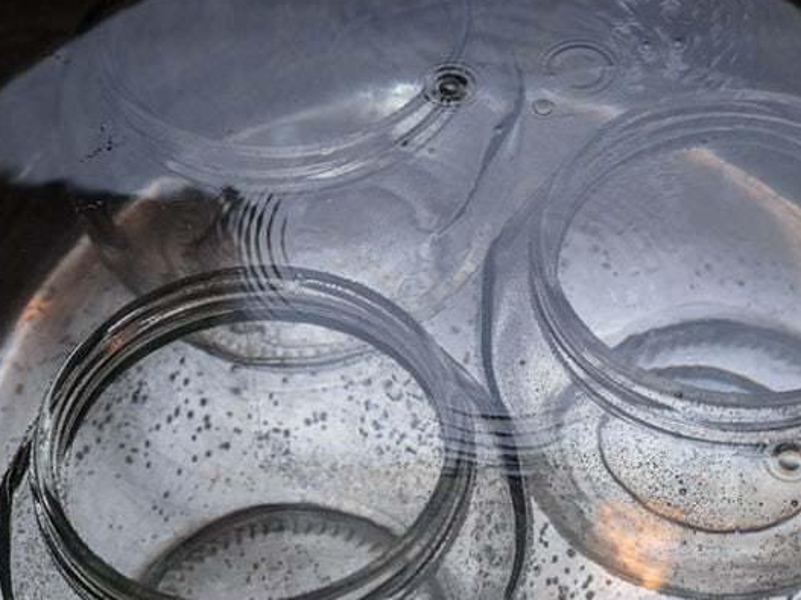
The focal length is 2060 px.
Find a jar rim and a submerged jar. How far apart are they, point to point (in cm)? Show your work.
Jar rim: pixel (219, 310), depth ≈ 40.0 cm
Submerged jar: pixel (733, 347), depth ≈ 40.7 cm
Difference across the image ≈ 10.1 cm
Depth difference = 40.7 - 40.0 = 0.7 cm
Distance = √(difference across the image² + depth difference²) = √(10.1² + 0.7²) = 10.1 cm
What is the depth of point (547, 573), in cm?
37.7
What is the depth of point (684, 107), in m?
0.416
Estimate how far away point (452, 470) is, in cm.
37.2
